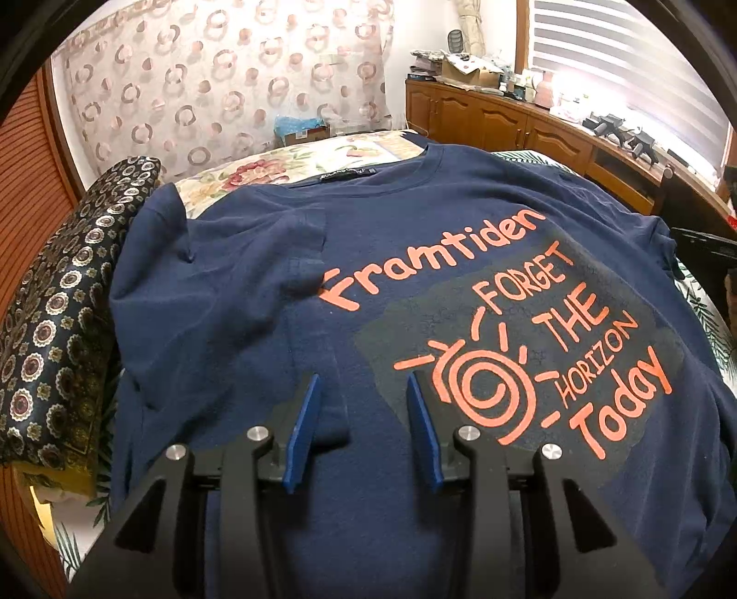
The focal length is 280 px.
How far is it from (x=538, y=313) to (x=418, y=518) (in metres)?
0.131

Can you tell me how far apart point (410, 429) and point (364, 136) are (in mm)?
1431

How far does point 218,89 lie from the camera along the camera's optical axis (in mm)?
1210

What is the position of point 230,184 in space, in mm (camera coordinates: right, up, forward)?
(-529, 479, 945)

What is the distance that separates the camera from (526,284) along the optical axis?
0.544 ft

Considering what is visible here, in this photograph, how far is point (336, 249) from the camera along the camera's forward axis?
19.0 cm

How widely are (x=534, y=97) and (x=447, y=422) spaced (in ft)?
6.037

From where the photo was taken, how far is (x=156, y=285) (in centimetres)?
14.1

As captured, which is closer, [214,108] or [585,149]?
[585,149]

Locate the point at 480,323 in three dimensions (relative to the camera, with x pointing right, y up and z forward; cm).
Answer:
(6.3, -0.9, 14.7)

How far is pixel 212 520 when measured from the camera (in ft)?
0.251

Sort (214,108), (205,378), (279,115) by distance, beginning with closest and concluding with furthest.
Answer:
(205,378)
(214,108)
(279,115)

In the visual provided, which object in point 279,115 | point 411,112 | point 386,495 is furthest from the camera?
point 411,112

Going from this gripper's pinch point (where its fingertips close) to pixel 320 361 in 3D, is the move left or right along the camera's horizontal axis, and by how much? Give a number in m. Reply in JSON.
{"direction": "left", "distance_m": 0.022}

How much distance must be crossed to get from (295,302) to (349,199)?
119mm

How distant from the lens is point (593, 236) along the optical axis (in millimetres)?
204

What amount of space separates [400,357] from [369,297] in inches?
1.66

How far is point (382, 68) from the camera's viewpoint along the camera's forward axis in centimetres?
150.1

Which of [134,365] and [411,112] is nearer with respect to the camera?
[134,365]

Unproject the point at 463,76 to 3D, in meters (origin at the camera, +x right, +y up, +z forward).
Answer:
(0.596, 1.400, 1.220)

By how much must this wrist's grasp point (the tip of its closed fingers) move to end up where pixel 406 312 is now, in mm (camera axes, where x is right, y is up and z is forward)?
(22, 31, 23)

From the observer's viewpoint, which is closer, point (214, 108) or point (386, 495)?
point (386, 495)

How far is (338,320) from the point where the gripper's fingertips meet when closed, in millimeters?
37

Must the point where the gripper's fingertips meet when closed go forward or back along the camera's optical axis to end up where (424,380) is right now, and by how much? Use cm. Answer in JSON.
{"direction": "back", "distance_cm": 2.1}

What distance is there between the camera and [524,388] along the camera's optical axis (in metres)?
0.118

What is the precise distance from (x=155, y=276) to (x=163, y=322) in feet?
0.164

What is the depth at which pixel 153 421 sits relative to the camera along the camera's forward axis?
0.100m
